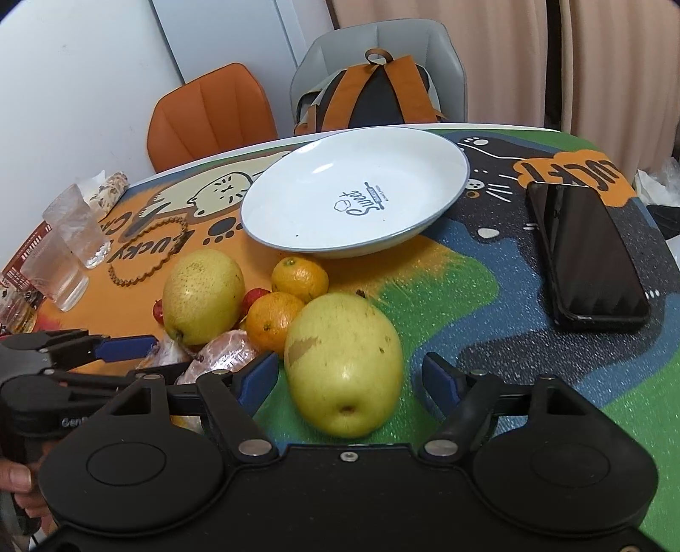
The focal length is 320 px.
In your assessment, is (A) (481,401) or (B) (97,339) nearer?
(A) (481,401)

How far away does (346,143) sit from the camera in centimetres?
33.7

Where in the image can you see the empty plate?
(298, 238)

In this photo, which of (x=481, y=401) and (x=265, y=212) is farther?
(x=265, y=212)

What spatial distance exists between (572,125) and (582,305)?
1.543m

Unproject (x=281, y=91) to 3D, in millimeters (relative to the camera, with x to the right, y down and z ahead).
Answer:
(-237, -671, 967)

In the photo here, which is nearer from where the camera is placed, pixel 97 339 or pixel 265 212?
pixel 97 339

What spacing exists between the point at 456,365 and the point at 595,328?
0.315 ft

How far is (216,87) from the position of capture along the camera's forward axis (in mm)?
901

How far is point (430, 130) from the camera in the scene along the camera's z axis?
39.7 cm

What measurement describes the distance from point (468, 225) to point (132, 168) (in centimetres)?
110.3

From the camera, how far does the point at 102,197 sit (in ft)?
1.710

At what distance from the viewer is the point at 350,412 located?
126mm

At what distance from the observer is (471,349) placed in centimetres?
17.7

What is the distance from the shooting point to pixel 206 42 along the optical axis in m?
0.837

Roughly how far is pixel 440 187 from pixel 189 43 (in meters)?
1.215

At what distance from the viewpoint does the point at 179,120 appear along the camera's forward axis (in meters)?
0.926

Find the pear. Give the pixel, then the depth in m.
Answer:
(344, 361), 0.126 m

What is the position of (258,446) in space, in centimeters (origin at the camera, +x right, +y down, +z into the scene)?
(-1.8, 3.4, 5.7)
